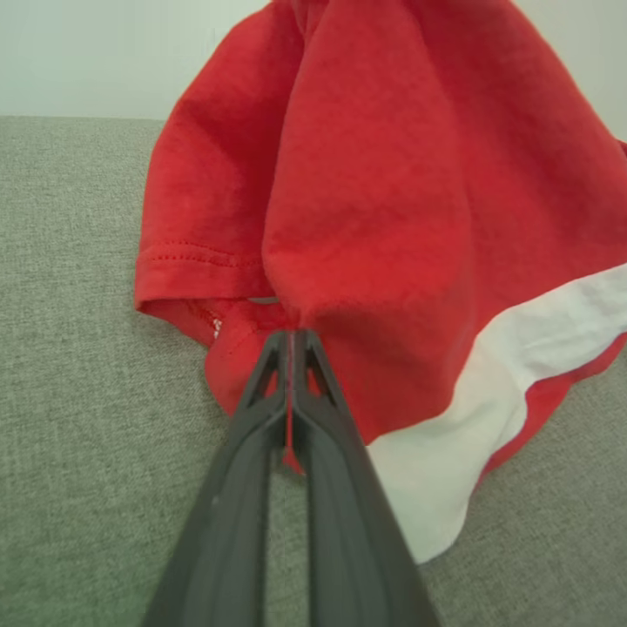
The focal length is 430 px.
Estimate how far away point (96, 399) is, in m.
0.136
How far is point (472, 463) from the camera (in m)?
0.129
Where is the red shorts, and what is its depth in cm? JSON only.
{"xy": [407, 174], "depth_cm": 12.4}
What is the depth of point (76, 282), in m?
0.169
